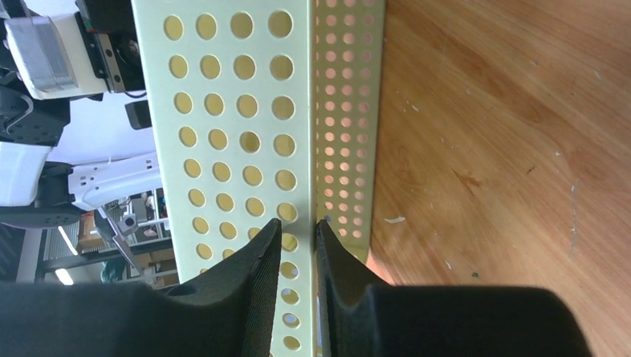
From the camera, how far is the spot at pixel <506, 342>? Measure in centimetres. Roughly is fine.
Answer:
3 cm
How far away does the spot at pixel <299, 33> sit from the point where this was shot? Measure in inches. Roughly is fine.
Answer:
5 in
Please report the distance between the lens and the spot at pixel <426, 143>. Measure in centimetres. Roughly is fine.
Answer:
27 cm
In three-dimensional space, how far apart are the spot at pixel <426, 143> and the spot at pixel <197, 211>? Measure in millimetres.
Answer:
184 mm
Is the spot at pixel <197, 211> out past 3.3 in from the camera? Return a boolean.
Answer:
true
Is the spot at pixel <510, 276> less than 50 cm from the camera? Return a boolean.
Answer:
true
